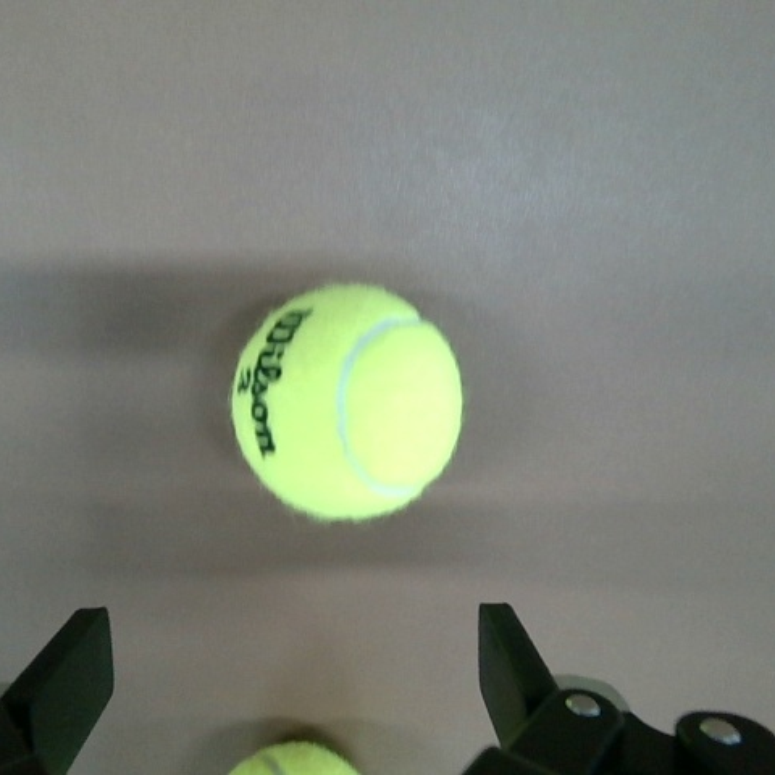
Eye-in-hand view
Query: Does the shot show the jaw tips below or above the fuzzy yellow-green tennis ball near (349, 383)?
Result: below
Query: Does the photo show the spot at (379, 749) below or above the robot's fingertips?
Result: below
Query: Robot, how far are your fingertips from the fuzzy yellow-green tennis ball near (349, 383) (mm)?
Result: 64
